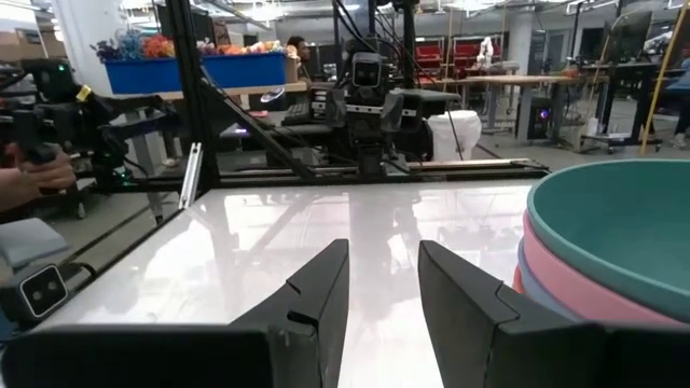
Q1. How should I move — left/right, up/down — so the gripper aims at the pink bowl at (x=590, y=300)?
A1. Jog 9.7 cm right and 4.0 cm down.

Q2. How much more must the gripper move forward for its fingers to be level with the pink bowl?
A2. 3.0 cm forward.

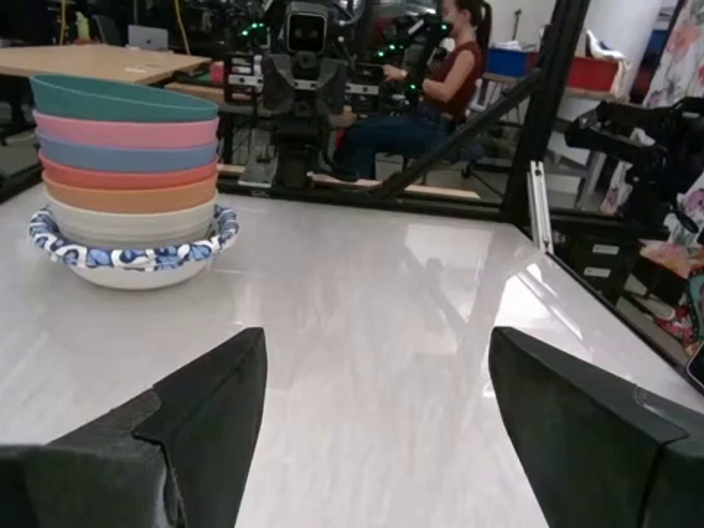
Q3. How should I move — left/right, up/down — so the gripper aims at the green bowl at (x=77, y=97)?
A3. Jog 21.4 cm left and 5.6 cm up.

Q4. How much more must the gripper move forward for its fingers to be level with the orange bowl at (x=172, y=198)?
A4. 32.1 cm forward.

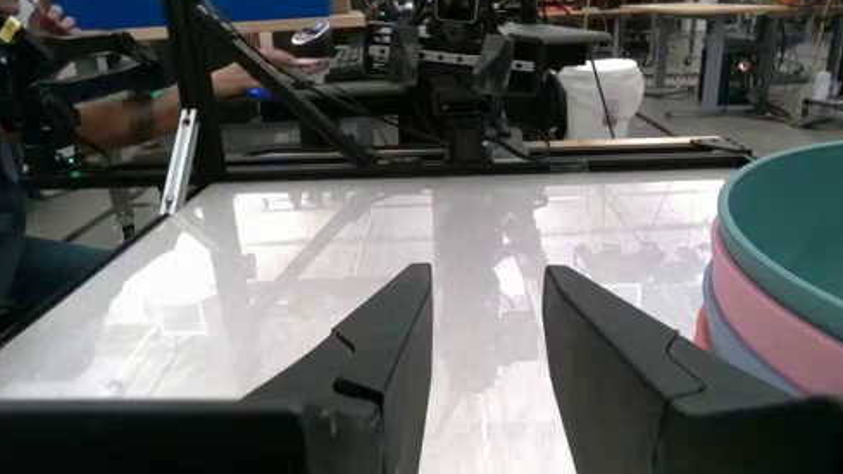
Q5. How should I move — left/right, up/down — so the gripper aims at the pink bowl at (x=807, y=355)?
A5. Jog 9.6 cm right and 4.1 cm down.

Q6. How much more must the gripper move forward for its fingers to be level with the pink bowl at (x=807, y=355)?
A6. 3.4 cm forward.

